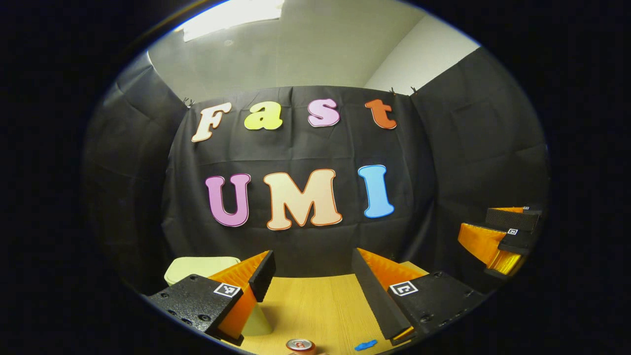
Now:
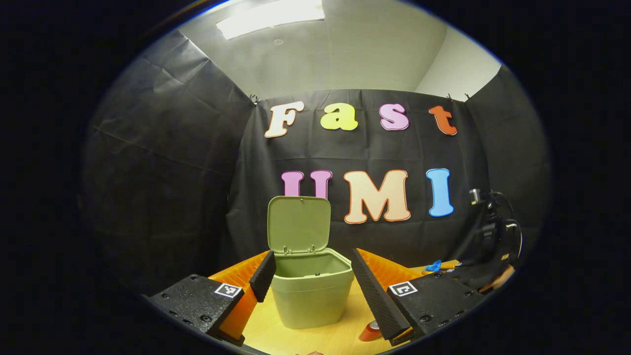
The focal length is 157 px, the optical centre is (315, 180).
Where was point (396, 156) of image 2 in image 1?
[323, 154]
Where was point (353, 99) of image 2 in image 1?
[282, 97]
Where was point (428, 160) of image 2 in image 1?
[360, 157]
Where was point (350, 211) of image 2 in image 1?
[272, 217]
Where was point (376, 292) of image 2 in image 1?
on the gripper
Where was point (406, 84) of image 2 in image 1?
[353, 81]
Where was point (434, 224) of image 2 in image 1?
[372, 226]
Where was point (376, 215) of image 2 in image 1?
[301, 220]
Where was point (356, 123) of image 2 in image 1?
[280, 121]
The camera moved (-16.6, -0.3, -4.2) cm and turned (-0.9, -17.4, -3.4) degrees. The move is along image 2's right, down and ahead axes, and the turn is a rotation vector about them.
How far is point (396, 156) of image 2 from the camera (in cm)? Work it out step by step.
Match in image 1: (323, 154)
Lens distortion: too large to triangulate
Depth ~ 75.0 cm
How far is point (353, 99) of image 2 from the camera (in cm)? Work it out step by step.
Match in image 1: (282, 97)
Lens distortion: too large to triangulate
Depth ~ 91.6 cm
